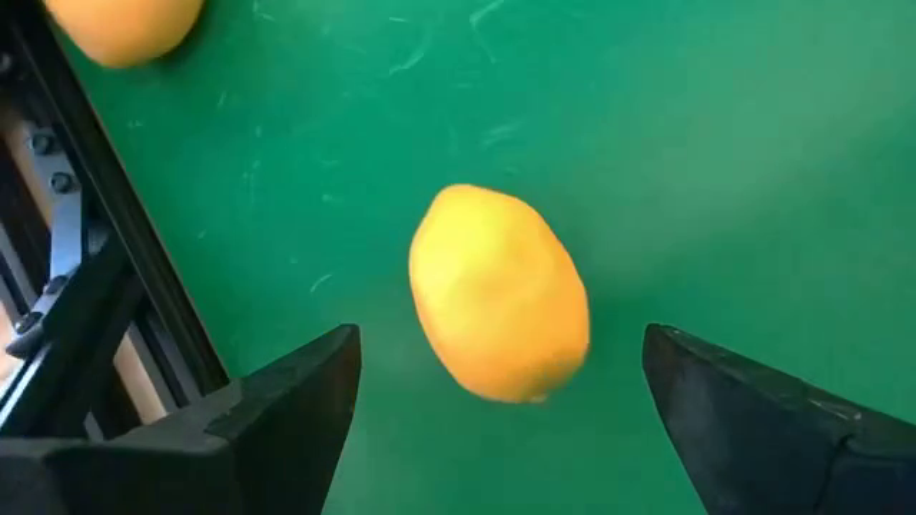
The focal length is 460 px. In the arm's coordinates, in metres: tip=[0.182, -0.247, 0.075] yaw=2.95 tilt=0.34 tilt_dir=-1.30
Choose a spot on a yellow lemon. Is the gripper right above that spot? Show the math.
Yellow lemon: pixel (498, 295)
Spot straight below the gripper: (511, 322)
Gap right in the image: about -0.003 m
Gap up in the image: about 0.007 m
Image right, in the arm's axes = (cos(yaw), sin(yaw)) = (cos(2.95), sin(2.95)) = (-0.982, 0.190)
Image up, in the arm's axes = (-sin(yaw), cos(yaw)) = (-0.190, -0.982)
Move = gap right * image right + gap up * image up = -0.003 * (-0.982, 0.190) + 0.007 * (-0.190, -0.982) = (0.002, -0.007) m
Goal = tip + move = (0.182, -0.247) + (0.002, -0.007) = (0.184, -0.254) m
Distance to move = sqrt(0.002^2 + (-0.007)^2) = 0.007 m
Lined up (within 0.02 m)? 0.007 < 0.02, so yes
